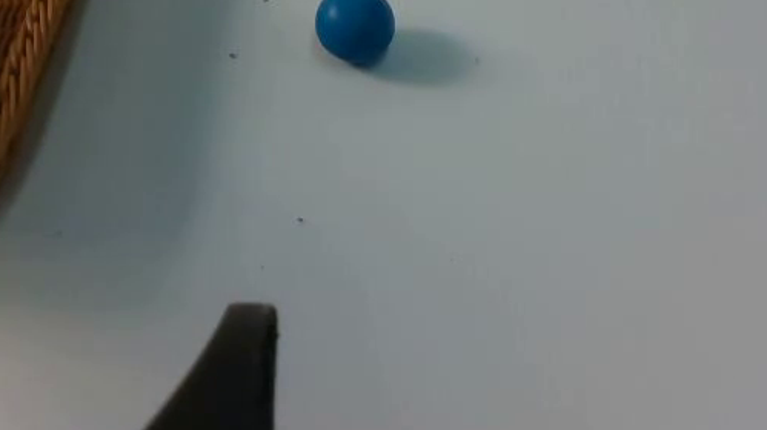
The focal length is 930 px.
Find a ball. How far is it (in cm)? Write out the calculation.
Location: (355, 23)
Endpoints: (318, 5), (391, 42)
Size in the image = √((391 − 318)² + (42 − 5)²) = 82 px
Physical size ≈ 4.3 cm
Depth = focal length × physical size ÷ size in the image = 930 × 4.3 ÷ 82 = 48.8 cm
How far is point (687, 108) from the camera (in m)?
0.48
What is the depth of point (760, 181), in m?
0.45
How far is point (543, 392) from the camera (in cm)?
38.5
